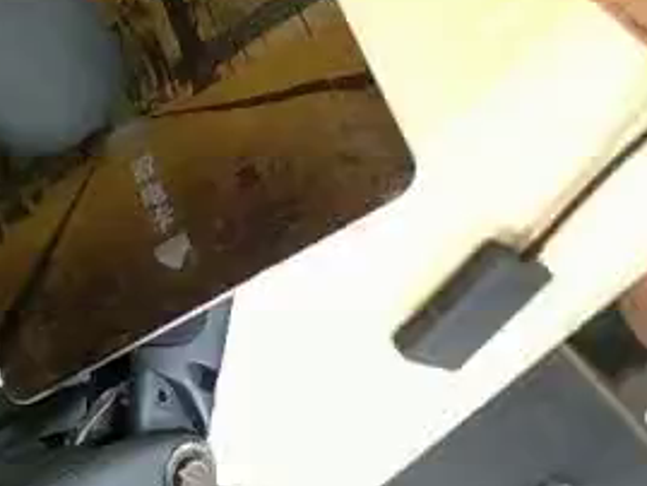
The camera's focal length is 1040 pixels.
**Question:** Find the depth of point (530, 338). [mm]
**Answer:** 592

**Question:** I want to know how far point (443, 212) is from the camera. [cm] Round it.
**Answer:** 47

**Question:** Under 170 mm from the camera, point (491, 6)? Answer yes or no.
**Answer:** No.

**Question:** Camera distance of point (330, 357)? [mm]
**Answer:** 501

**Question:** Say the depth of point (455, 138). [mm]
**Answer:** 436

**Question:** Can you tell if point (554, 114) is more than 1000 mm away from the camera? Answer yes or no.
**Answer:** No.

